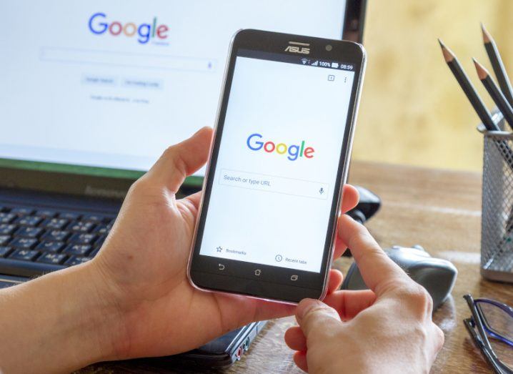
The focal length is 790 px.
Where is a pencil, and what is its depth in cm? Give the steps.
Position in the image: (468, 88)
Endpoints: (438, 39), (494, 130)
Apparent span = sqrt((494 - 438)^2 + (130 - 39)^2) = 107 px
Real span ≈ 8.7 cm
Depth = focal length * real span / apparent span = 790 * 8.7 / 107 = 64.2 cm
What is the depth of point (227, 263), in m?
0.554
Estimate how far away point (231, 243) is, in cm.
55.9
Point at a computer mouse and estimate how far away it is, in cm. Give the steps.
Position in the image: (417, 271)
Endpoints: (350, 268), (457, 274)
Apparent span = sqrt((457 - 350)^2 + (274 - 268)^2) = 107 px
Real span ≈ 8.2 cm
Depth = focal length * real span / apparent span = 790 * 8.2 / 107 = 60.5 cm
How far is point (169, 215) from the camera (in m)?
0.548
